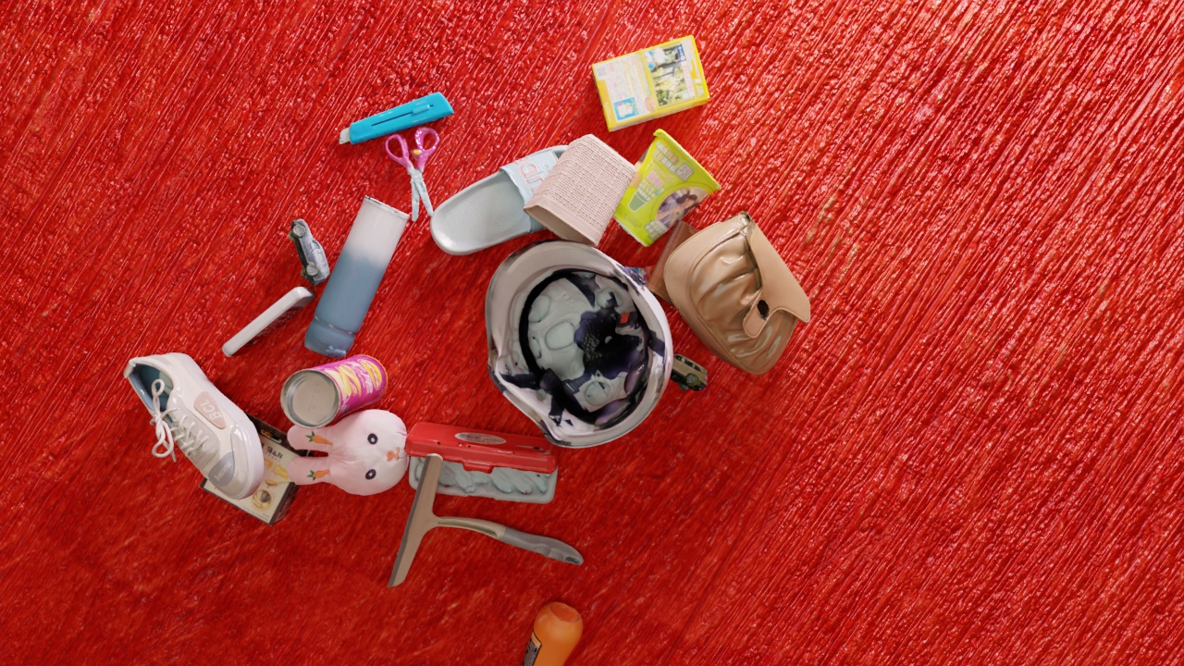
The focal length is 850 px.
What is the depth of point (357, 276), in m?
1.094
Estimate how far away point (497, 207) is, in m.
1.076
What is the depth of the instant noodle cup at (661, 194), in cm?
109.7
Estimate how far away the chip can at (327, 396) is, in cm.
106.3
